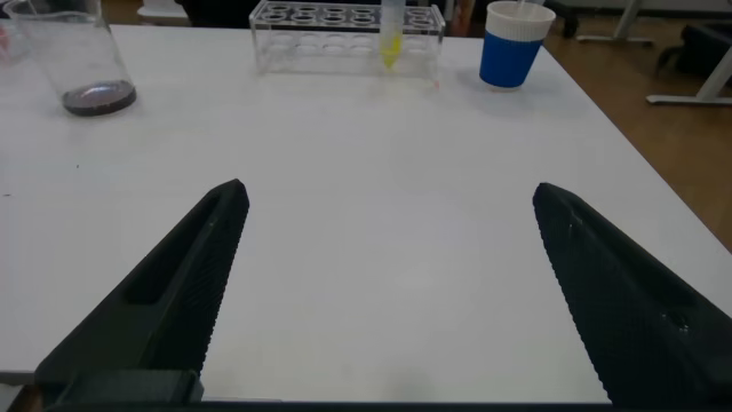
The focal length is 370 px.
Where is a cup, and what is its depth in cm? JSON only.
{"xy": [519, 22], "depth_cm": 41.5}
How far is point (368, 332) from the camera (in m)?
0.24
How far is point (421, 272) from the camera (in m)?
0.27
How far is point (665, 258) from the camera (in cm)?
29.1
